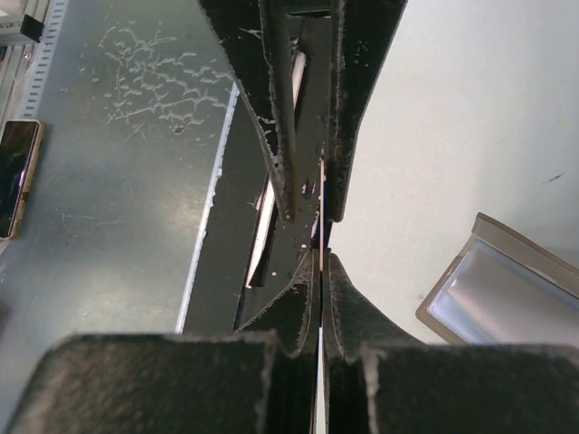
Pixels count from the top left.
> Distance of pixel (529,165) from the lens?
about 28.0 cm
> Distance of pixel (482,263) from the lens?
about 27.6 cm
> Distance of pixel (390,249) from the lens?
about 31.9 cm
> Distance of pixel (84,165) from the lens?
about 51.2 cm
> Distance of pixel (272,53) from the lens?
about 9.9 cm
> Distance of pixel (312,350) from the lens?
about 6.5 cm
